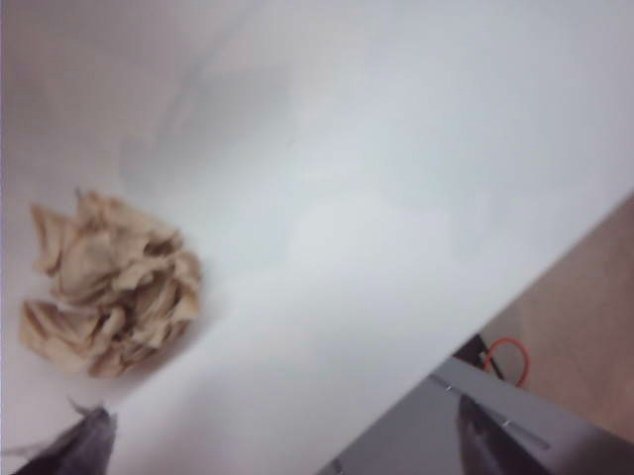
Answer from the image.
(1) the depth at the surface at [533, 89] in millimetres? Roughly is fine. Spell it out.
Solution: Two hundred millimetres
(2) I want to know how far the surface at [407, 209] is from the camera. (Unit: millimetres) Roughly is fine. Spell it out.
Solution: One hundred eighty-seven millimetres
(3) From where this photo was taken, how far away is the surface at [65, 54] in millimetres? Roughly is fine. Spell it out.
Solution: One hundred forty-five millimetres
